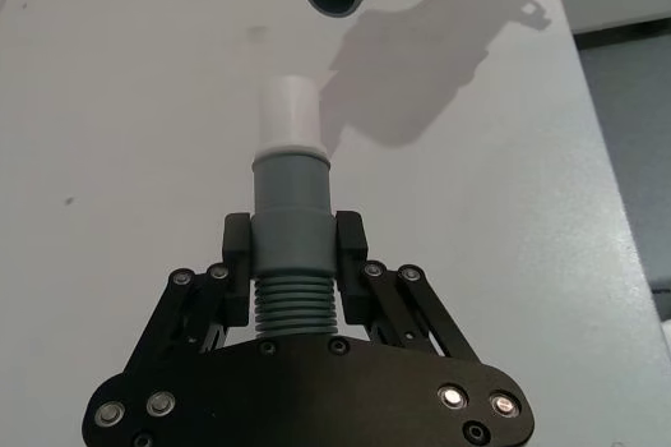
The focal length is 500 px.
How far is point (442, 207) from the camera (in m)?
0.241
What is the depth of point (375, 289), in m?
0.137
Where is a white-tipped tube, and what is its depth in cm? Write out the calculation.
Position in the image: (288, 107)
Opposite edges: (260, 117), (319, 117)
Apparent size = 319 − 260 = 59 px
Real size ≈ 1.9 cm
Depth = focal length × real size ÷ apparent size = 500 × 1.9 ÷ 59 = 16.1 cm
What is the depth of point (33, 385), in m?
0.253
